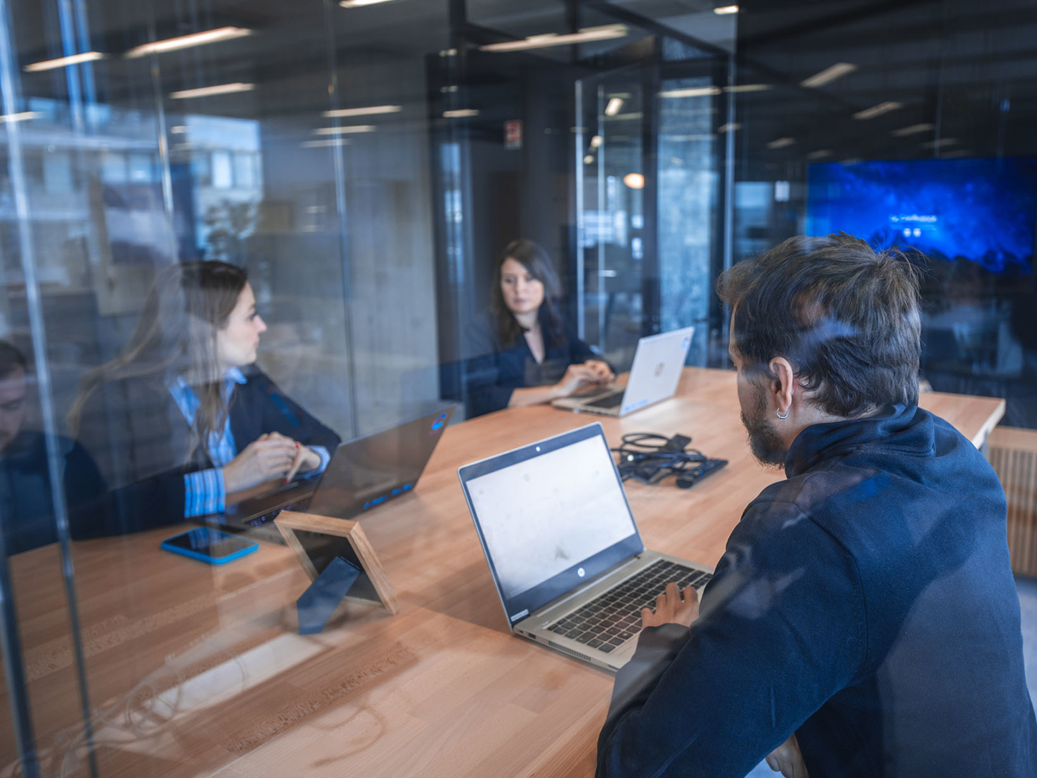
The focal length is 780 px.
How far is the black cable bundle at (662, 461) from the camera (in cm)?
195.8
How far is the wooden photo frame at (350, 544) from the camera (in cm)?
123.5
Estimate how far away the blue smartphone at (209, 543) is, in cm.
145.6
